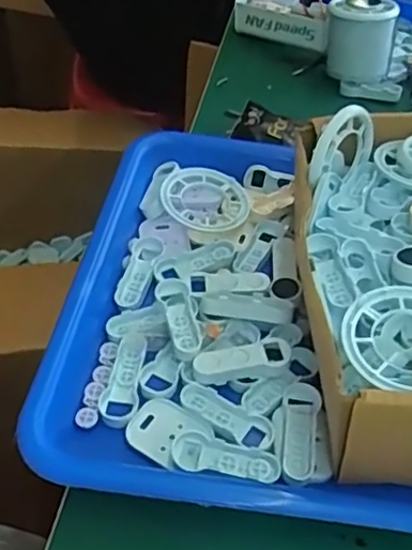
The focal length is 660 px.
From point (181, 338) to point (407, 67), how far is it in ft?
1.185

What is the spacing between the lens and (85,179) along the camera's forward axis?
87.8cm

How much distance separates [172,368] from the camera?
0.343m

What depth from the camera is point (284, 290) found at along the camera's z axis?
1.233 feet

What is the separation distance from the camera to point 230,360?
0.335 metres

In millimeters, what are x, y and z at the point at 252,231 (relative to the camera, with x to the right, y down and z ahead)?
(30, -28, 417)

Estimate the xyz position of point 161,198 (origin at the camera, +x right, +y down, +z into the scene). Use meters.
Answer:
(-0.028, -0.049, 0.416)

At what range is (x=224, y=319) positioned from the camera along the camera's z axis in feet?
1.174

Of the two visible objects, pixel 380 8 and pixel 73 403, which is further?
pixel 380 8

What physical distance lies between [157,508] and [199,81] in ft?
1.843

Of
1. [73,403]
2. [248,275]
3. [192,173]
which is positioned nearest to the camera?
[73,403]

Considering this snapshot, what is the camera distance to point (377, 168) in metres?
0.366

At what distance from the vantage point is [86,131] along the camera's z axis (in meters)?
0.891

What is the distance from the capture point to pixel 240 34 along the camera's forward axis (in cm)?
60.0

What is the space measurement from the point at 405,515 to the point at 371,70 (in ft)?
1.273

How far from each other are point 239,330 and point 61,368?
0.095 m

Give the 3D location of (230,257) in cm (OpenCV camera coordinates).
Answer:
(1.5, -1.1, 39.3)

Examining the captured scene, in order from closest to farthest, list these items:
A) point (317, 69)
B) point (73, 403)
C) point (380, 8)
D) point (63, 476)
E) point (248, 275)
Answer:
point (63, 476), point (73, 403), point (248, 275), point (380, 8), point (317, 69)

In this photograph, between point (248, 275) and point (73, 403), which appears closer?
point (73, 403)

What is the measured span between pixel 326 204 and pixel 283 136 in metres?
0.119

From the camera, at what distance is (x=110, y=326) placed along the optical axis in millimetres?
358

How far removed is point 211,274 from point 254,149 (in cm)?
10.8

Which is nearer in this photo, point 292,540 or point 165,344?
point 292,540
